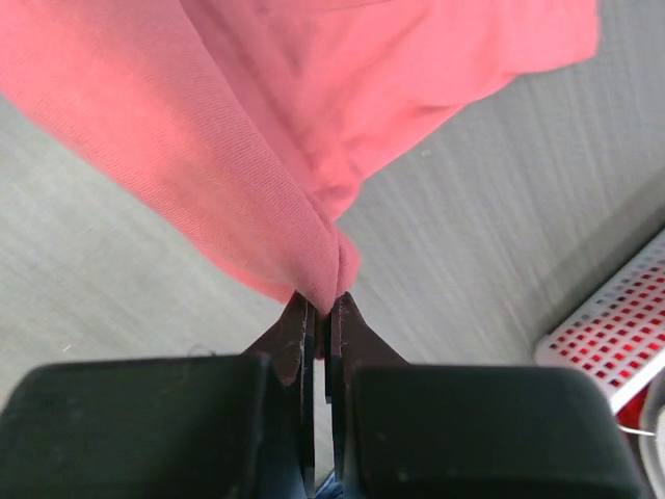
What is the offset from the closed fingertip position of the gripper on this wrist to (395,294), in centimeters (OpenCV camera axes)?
(5.1, 1.8, 17.4)

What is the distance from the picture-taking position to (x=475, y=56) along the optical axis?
26.0cm

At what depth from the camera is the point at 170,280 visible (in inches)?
10.13

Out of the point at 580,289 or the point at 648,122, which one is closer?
the point at 648,122

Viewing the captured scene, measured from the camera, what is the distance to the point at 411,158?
285mm

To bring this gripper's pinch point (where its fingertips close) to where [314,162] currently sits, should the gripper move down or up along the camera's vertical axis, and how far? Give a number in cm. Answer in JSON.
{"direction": "up", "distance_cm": 7.2}

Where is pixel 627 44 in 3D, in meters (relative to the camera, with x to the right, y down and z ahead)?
(0.228, -0.159, 0.314)

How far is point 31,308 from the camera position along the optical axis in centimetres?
23.5

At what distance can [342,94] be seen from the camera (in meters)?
0.242

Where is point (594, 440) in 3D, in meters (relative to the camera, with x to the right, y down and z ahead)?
(0.020, 0.014, 0.030)

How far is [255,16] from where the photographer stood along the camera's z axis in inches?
8.41

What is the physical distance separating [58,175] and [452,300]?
11.58 inches

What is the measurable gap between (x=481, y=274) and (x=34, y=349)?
1.075 feet

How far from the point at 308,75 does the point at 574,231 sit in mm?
283

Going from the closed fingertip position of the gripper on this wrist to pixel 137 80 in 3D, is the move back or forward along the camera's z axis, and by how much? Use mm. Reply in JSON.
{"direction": "back", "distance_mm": 23}

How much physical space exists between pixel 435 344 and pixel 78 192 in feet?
0.961

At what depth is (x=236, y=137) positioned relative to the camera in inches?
5.21

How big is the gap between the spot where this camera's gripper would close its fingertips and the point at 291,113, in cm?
13.4

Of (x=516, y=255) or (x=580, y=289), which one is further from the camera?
(x=580, y=289)

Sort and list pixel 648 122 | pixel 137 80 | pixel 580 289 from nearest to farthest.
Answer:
pixel 137 80 < pixel 648 122 < pixel 580 289

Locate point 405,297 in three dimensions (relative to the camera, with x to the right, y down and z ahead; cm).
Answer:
(5.8, 3.9, 32.9)

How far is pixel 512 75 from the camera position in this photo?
0.282 m

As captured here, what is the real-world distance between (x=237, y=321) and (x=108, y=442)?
0.261 meters

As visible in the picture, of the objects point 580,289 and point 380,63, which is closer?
point 380,63

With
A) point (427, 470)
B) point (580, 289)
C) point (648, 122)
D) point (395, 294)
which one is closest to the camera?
point (427, 470)

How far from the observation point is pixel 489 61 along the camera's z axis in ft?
0.869
